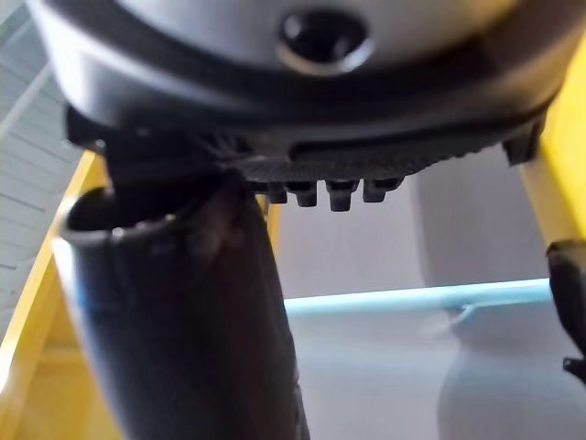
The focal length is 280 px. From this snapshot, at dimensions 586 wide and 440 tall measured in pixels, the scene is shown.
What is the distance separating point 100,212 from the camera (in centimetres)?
4.8

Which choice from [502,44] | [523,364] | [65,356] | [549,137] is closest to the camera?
[502,44]

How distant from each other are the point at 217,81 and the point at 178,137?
0.01 metres

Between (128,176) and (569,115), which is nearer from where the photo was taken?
(128,176)

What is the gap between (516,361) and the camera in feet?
0.75

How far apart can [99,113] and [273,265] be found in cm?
4.4

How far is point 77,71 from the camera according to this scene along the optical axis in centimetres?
4.3

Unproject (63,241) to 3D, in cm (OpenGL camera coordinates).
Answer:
(-3.7, -0.3, -4.3)

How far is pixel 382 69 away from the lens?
0.144 ft

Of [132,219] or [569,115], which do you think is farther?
[569,115]

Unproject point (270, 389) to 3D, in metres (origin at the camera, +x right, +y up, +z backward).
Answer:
(-0.006, -0.037, -0.062)

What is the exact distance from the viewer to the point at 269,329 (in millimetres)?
62

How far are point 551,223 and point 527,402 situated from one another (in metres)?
0.23

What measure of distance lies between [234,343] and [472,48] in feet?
0.21

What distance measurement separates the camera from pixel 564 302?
68 millimetres

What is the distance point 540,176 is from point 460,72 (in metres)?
0.06

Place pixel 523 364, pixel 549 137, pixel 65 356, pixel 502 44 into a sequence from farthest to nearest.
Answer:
pixel 523 364 > pixel 65 356 > pixel 549 137 > pixel 502 44

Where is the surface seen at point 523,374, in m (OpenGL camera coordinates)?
(0.183, -0.122, -0.223)

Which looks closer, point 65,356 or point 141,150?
point 141,150

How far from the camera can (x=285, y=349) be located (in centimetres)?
6.7

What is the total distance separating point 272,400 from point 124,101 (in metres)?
0.07

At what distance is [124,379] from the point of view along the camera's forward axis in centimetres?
4.8

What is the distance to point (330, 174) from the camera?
6.4 cm
